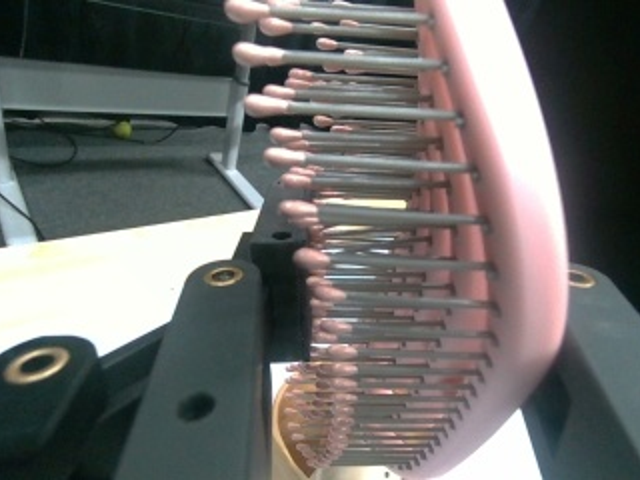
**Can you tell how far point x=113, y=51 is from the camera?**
Maybe 141.4 centimetres.

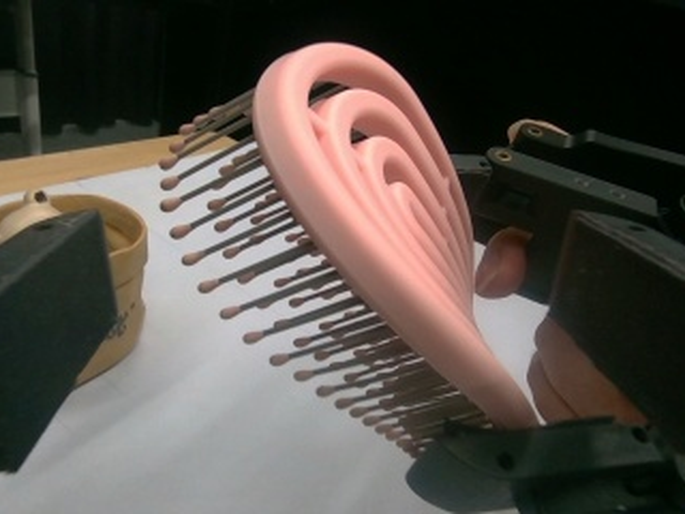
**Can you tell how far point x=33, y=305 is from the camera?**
Maybe 6.2 centimetres.

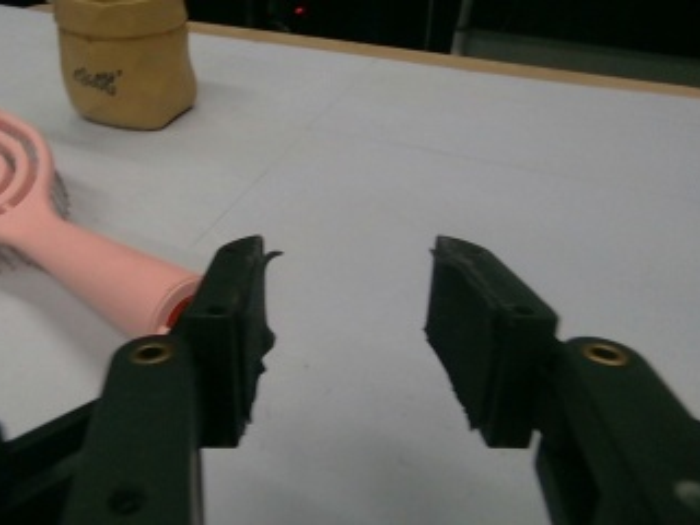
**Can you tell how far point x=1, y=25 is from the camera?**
Maybe 46.4 centimetres.

